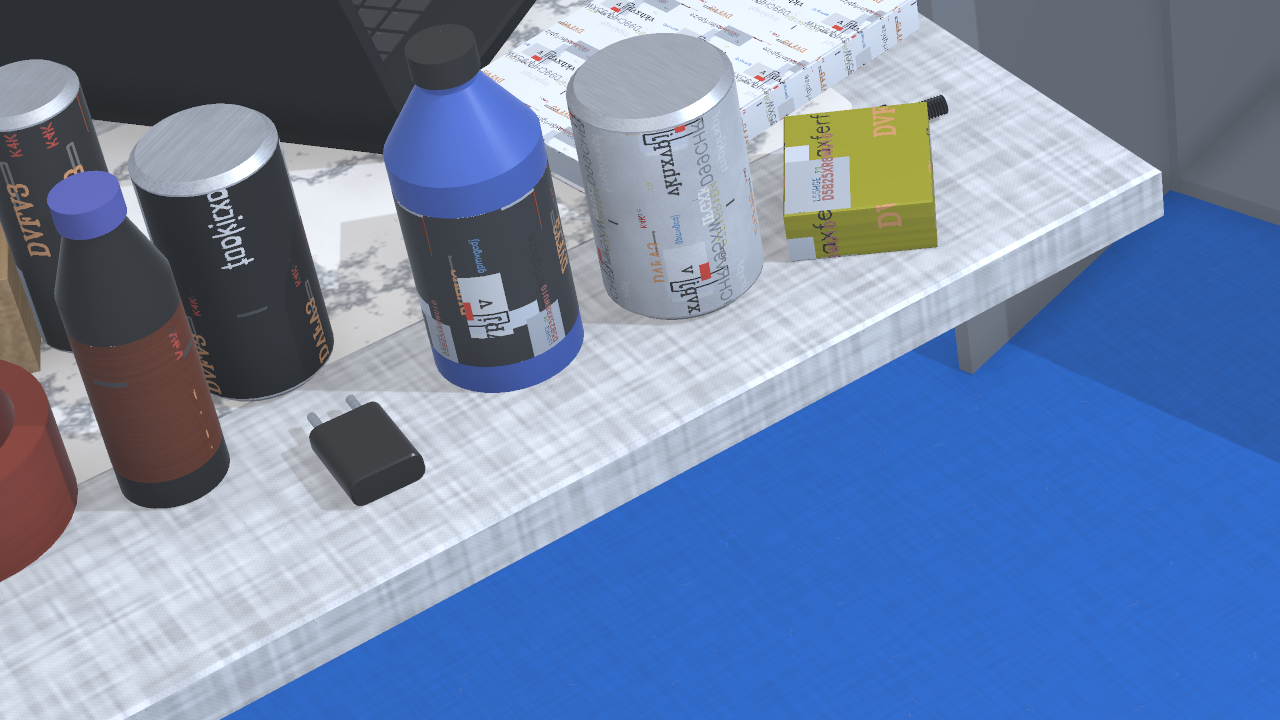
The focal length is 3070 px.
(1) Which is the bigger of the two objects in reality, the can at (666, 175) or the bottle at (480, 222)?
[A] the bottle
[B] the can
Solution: [A] the bottle
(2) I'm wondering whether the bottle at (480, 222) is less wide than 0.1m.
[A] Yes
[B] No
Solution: [A] Yes
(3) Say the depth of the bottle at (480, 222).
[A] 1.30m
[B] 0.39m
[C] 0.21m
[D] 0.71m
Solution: [A] 1.30m
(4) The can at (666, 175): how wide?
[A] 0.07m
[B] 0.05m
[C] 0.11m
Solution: [A] 0.07m
